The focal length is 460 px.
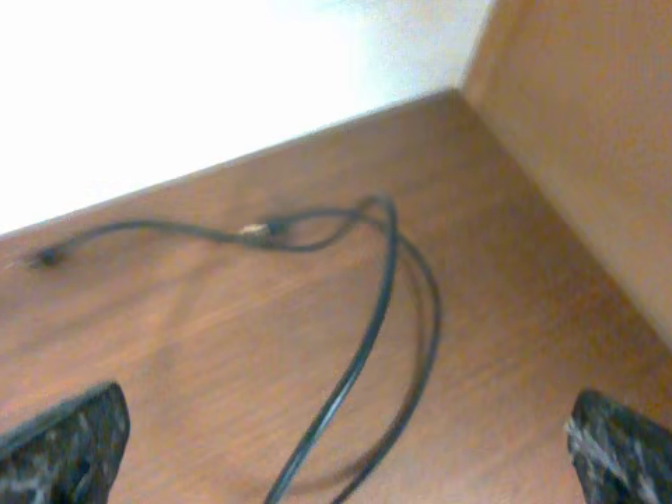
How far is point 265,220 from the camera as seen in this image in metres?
0.409

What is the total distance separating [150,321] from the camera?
0.356 meters

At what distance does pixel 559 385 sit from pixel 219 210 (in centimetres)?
32.2

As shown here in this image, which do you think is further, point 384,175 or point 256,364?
point 384,175

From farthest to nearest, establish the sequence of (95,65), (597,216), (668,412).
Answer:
(597,216)
(668,412)
(95,65)

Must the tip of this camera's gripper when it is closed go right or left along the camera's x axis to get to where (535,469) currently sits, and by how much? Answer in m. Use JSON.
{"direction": "right", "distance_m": 0.142}

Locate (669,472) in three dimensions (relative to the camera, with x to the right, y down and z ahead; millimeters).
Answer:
(50, 33, 66)

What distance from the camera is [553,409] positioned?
1.136ft

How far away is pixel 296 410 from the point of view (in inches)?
13.07

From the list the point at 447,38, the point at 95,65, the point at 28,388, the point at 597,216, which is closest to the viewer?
the point at 95,65

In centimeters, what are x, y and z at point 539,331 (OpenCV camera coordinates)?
(17.2, 6.7, 37.7)

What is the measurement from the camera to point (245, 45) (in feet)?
1.106

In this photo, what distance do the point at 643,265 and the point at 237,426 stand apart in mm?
352

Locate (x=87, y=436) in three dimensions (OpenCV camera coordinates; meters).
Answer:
(-0.044, 0.033, 0.082)

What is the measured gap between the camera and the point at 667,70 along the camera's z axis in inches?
11.69

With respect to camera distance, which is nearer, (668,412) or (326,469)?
(326,469)

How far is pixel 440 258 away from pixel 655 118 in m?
0.192

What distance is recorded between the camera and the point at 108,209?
40.1cm

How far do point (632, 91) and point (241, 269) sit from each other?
331 mm

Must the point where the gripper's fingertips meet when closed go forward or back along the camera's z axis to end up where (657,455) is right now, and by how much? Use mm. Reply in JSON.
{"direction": "back", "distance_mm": 27}

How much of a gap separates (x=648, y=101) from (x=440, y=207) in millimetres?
183

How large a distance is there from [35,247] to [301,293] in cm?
22.1

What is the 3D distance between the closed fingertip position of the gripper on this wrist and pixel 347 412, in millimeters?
254

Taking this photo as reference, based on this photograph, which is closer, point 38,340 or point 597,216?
point 38,340

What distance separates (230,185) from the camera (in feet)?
1.388

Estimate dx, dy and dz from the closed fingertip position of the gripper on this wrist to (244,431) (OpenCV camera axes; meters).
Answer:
(-0.068, 0.092, 0.228)

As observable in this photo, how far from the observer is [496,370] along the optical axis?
1.174ft
